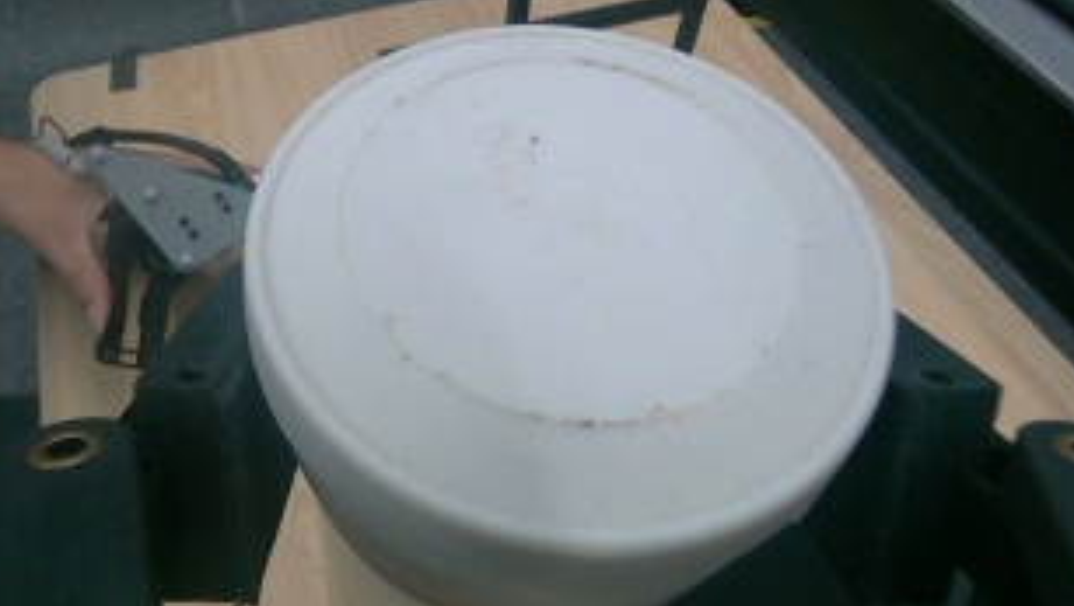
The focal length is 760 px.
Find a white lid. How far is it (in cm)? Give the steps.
Location: (575, 313)
Edge pixels: (250, 250), (889, 325)
Apparent span = √((889 − 250)² + (325 − 250)²) = 643 px
Actual span ≈ 5.6 cm
Distance from the camera = focal length × actual span ÷ apparent span = 760 × 5.6 ÷ 643 = 6.6 cm
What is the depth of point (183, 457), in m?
0.07
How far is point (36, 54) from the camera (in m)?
1.59
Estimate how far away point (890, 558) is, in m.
0.07
